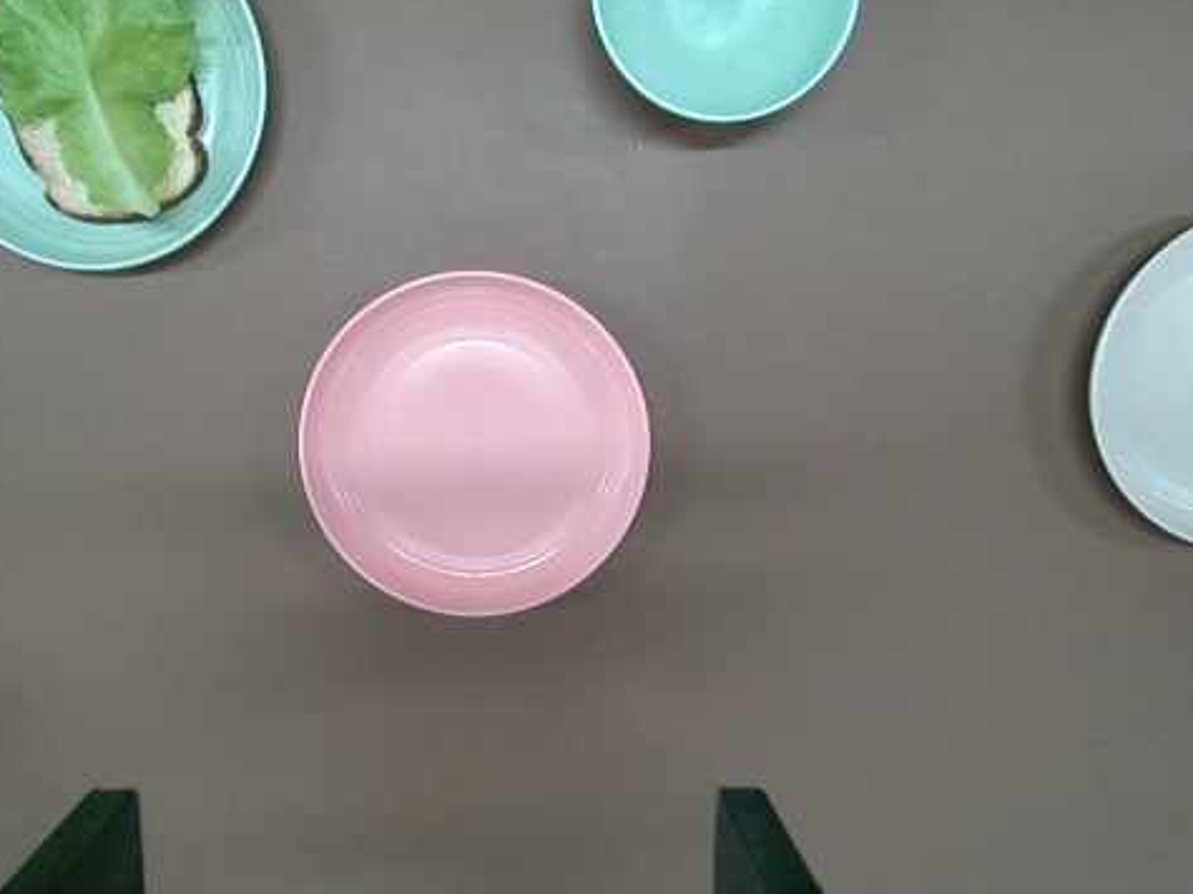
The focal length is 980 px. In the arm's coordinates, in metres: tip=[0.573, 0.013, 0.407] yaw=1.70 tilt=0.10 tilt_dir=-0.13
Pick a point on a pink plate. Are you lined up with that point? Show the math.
Pink plate: pixel (475, 438)
Going straight down, the gripper lands at: (493, 417)
Gap right in the image ≈ -0.011 m
Gap up in the image ≈ -0.012 m
Image right, in the arm's axes = (cos(yaw), sin(yaw)) = (cos(1.70), sin(1.70)) = (-0.129, 0.992)
Image up, in the arm's axes = (-sin(yaw), cos(yaw)) = (-0.992, -0.129)
Move = gap right × image right + gap up × image up = -0.011 × (-0.129, 0.992) + (-0.012) × (-0.992, -0.129) = (0.013, -0.009) m
Target = tip + move = (0.573, 0.013) + (0.013, -0.009) = (0.586, 0.004) m
Distance to move = √(0.013² + (-0.009)²) = 0.016 m
Lined up (within 0.02 m)? 0.016 < 0.02, so yes
